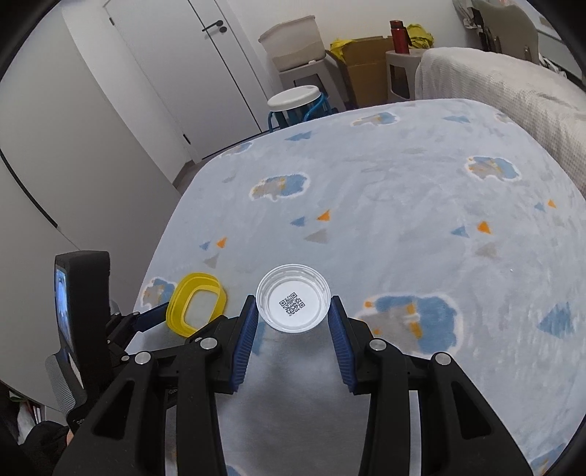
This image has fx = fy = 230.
[request] Grasp planning: width of the white lid @ (293, 296)?
[reply] 1.6 in
[request] distance camera the white lid @ (293, 296)
[reply] 4.9 in
